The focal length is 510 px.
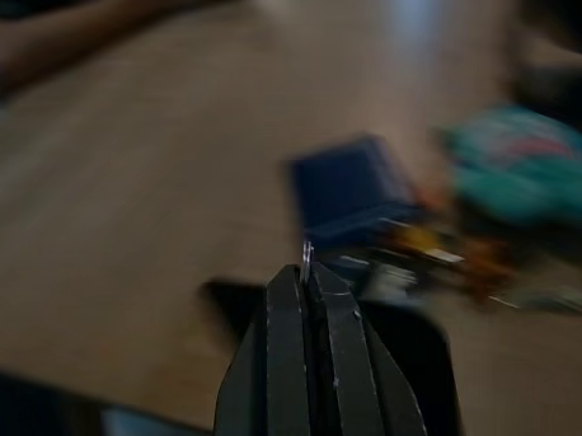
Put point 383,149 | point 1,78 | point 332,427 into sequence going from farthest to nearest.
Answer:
1. point 1,78
2. point 383,149
3. point 332,427

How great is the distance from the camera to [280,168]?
1.207 feet

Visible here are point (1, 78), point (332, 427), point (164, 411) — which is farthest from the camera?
point (1, 78)

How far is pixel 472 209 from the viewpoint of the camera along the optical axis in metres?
0.30

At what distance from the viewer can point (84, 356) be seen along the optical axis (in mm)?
261

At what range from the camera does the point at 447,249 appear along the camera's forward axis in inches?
10.85

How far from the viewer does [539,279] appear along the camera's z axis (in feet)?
0.84

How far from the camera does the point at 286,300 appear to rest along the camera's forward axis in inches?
3.67

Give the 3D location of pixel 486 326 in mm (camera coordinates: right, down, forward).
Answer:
(89, 49, 240)

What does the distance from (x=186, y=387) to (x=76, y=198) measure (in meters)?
0.20

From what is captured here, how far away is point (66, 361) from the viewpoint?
260 mm

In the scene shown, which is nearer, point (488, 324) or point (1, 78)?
point (488, 324)

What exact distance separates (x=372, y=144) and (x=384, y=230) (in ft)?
0.28

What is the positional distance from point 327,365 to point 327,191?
24.5 cm

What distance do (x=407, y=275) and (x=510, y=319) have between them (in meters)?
0.05

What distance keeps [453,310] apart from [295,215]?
0.368 feet

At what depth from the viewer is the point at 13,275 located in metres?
0.32

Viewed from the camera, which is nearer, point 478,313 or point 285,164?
point 478,313

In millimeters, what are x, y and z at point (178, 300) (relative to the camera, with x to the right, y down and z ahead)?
(-61, 46, 283)

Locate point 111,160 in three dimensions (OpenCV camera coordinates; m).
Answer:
(-0.146, -0.046, 0.418)

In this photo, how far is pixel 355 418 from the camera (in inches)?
2.74

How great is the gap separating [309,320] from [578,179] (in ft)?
0.76

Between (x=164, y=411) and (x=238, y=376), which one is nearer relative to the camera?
(x=238, y=376)
